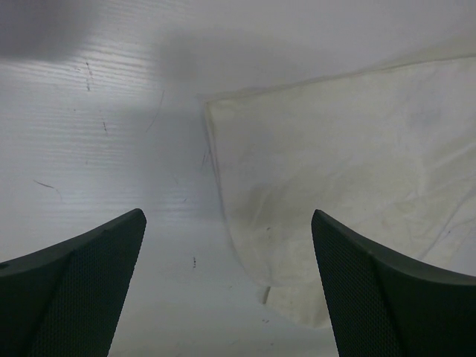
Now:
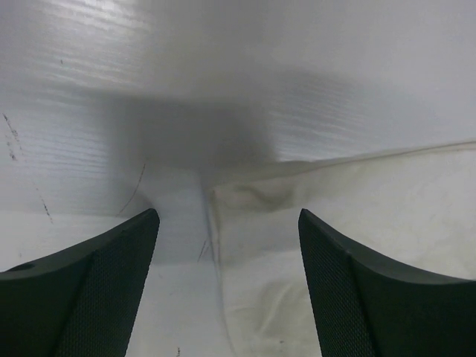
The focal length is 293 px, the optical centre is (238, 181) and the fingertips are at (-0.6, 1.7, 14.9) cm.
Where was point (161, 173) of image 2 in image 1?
[173, 99]
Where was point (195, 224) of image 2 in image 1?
[198, 137]
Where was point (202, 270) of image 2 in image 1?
[205, 176]
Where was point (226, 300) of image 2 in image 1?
[225, 204]
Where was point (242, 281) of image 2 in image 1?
[235, 185]
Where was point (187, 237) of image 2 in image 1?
[193, 148]
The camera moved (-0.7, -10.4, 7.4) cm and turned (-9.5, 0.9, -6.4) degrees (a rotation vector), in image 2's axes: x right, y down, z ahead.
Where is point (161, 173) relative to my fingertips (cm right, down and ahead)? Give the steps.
In image 1: (173, 99)
Lens distortion: small
With the camera's turn undone = (173, 99) rotated by (9.5, -0.9, 6.4) degrees = (177, 36)
Shift in y = 36 − 173 = -137 px
Pixels from centre = 36 − 181 = -145 px
Depth = (focal length × move down − pixels from centre × move ahead) ÷ shift = (293 × (-10.4) − (-145) × 7.4) ÷ (-137) = (-3047.2 − (-1073)) ÷ (-137) = -1974.2 ÷ (-137) = 14.4 cm
Right of the camera = (x − centre x) × depth ÷ focal length = (161 − 238) × 14.4 ÷ 293 = -3.8 cm
Down from the camera = (y − centre y) × depth ÷ focal length = (173 − 181) × 14.4 ÷ 293 = -0.4 cm
From the fingertips = (right, down, depth) − fingertips = (-3.8, -0.4, 14.4) − (-0.6, 1.7, 14.9) = (-3.2, -2.1, -0.5) cm
Is that point where the fingertips would close? maybe
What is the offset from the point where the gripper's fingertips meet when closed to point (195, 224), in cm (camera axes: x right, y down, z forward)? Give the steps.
In image 1: (198, 137)
Lens distortion: small
With the camera's turn undone = (198, 137) rotated by (9.5, -0.9, 6.4) degrees = (200, 81)
Shift in y = 81 − 224 = -143 px
Pixels from centre = 81 − 181 = -100 px
Depth = (focal length × move down − pixels from centre × move ahead) ÷ shift = (293 × (-10.4) − (-100) × 7.4) ÷ (-143) = (-3047.2 − (-740)) ÷ (-143) = -2307.2 ÷ (-143) = 16.1 cm
Right of the camera = (x − centre x) × depth ÷ focal length = (195 − 238) × 16.1 ÷ 293 = -2.4 cm
Down from the camera = (y − centre y) × depth ÷ focal length = (224 − 181) × 16.1 ÷ 293 = 2.4 cm
From the fingertips = (right, down, depth) − fingertips = (-2.4, 2.4, 16.1) − (-0.6, 1.7, 14.9) = (-1.8, 0.7, 1.2) cm
Is that point where the fingertips would close? maybe
